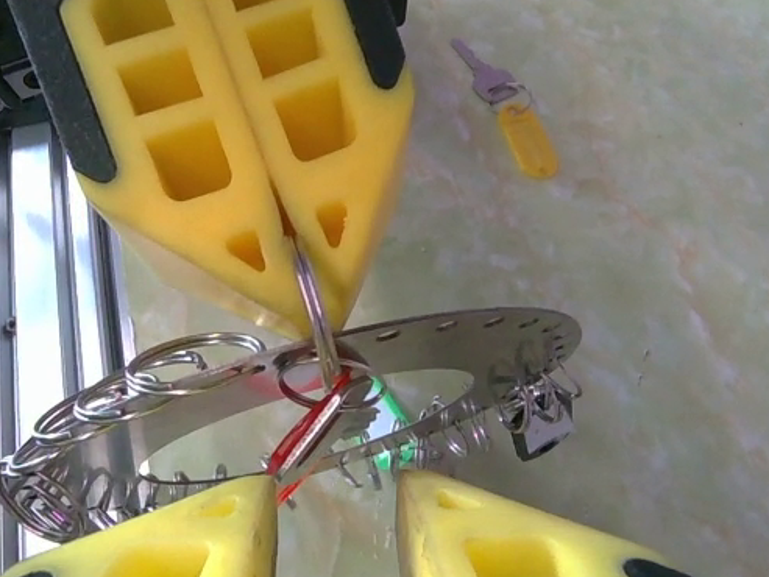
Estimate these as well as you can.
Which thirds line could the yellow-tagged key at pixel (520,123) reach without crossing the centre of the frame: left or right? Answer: right
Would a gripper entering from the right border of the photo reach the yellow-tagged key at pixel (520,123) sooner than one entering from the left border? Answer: yes
